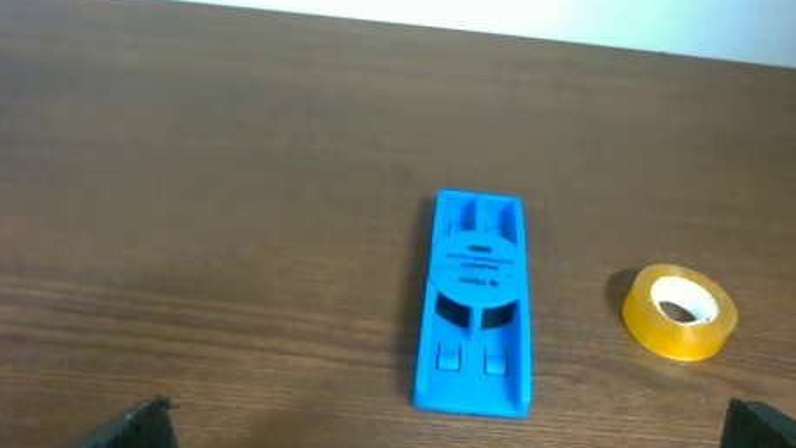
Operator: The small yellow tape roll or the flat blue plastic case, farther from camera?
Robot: the small yellow tape roll
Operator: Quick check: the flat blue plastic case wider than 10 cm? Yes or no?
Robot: no
